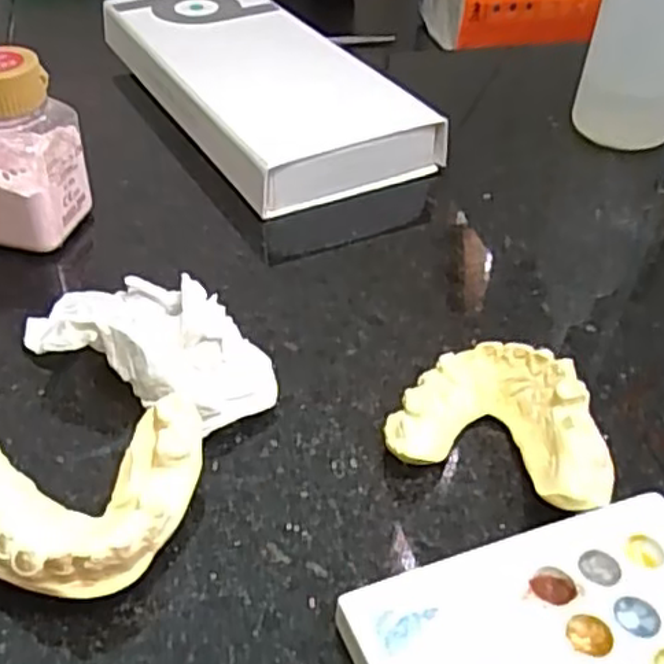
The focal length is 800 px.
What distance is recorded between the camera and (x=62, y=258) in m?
0.312

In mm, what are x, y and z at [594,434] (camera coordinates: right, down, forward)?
(72, 28, 230)

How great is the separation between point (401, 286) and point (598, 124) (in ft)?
0.517

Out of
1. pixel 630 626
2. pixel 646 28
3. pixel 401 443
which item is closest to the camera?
pixel 630 626

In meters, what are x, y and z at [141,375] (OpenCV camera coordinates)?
(-0.058, 0.013, 0.240)

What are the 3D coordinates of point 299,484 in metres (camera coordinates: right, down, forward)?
(-0.010, 0.044, 0.233)

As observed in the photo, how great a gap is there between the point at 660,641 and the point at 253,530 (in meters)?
0.102

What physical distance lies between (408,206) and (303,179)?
0.199 feet

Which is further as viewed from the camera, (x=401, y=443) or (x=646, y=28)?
(x=646, y=28)

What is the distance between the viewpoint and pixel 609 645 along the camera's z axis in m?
0.192

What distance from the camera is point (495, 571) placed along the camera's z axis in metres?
0.203

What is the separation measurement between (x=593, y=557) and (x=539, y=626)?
2.6cm

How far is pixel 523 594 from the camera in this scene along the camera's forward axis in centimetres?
19.9

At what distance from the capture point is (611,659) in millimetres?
189

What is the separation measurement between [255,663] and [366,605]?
3.0 cm

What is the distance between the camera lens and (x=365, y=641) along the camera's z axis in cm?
18.7

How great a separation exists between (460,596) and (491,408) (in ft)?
0.234

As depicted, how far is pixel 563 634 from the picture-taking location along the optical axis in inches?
7.58

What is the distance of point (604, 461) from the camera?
226 mm

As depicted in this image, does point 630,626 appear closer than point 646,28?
Yes

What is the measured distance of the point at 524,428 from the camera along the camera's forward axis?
9.75 inches

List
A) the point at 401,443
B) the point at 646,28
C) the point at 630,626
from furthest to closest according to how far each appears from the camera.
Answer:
the point at 646,28, the point at 401,443, the point at 630,626
